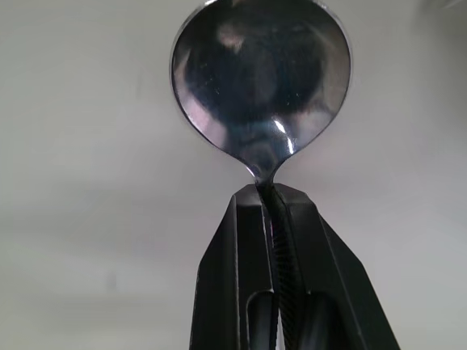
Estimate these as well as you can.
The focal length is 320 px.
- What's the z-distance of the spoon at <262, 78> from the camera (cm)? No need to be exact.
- 9 cm or so.
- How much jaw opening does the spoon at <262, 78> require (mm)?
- My estimate is 45 mm.
